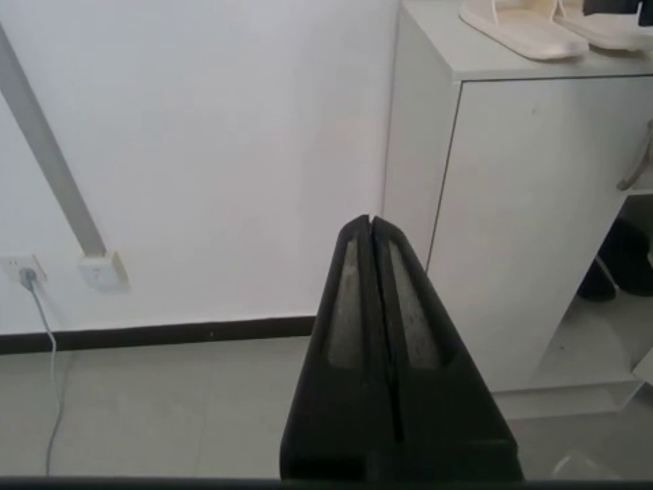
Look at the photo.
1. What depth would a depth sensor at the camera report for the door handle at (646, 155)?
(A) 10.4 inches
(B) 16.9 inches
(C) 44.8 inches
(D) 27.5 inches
(B) 16.9 inches
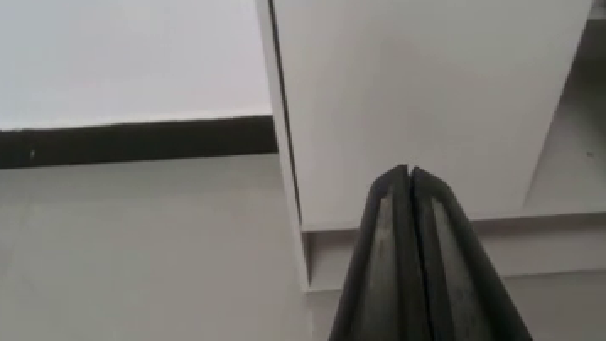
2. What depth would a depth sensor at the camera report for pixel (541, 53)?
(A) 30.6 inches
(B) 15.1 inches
(B) 15.1 inches
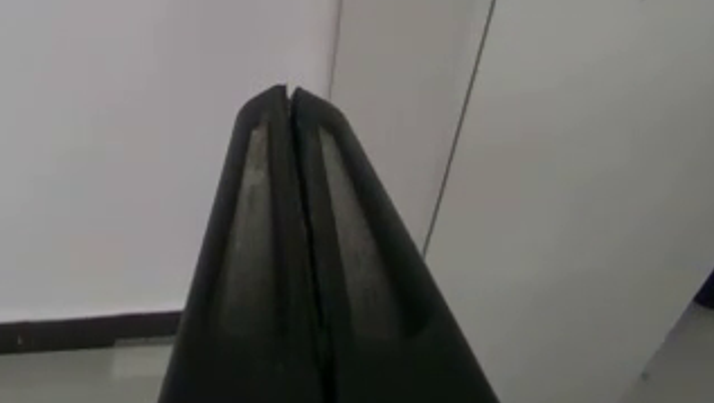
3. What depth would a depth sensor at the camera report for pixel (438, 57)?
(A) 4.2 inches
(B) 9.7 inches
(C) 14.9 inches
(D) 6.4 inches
(C) 14.9 inches
